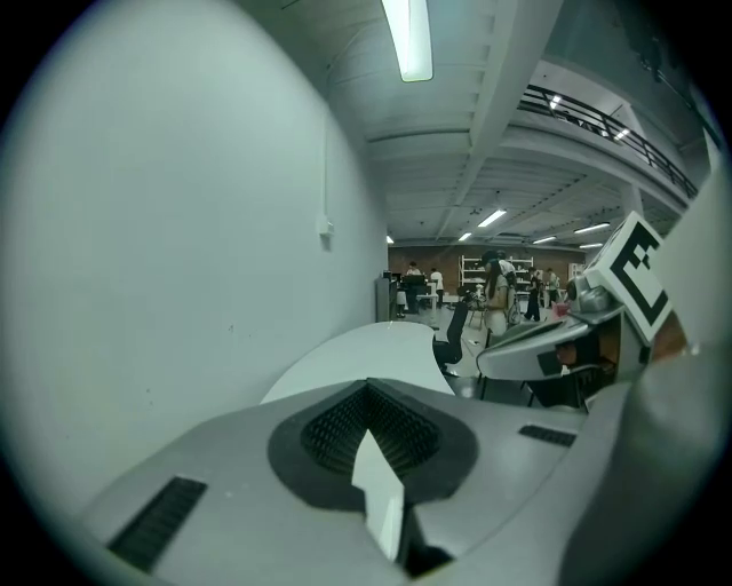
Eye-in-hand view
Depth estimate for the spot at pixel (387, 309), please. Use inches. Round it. 74 inches
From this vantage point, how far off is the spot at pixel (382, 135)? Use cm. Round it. 145 centimetres
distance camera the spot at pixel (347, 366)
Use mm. 601 millimetres
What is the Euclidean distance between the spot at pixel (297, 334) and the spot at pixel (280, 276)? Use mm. 247 millimetres
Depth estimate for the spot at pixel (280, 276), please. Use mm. 573 millimetres
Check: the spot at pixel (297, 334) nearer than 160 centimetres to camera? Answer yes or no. Yes
